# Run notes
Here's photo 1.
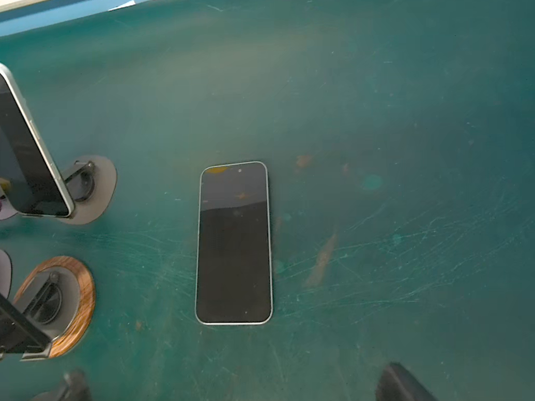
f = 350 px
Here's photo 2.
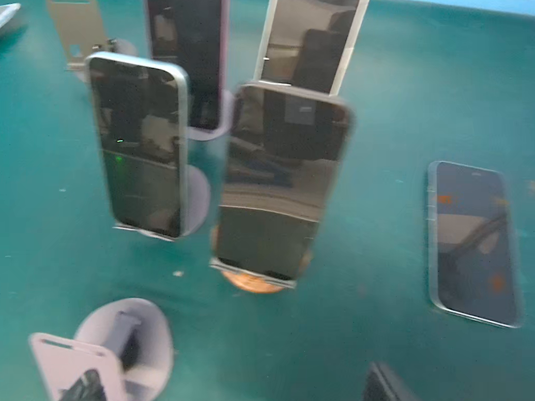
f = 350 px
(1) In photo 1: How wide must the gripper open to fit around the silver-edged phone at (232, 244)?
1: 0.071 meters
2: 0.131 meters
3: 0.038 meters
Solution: 1
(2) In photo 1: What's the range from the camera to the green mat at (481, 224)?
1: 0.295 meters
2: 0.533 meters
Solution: 1
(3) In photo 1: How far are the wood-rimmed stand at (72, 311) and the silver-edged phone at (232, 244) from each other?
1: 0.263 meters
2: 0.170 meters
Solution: 2
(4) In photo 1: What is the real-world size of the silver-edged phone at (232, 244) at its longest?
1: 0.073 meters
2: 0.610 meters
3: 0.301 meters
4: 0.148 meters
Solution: 4
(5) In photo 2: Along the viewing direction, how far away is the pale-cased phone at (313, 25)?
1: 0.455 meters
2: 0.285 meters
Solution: 2
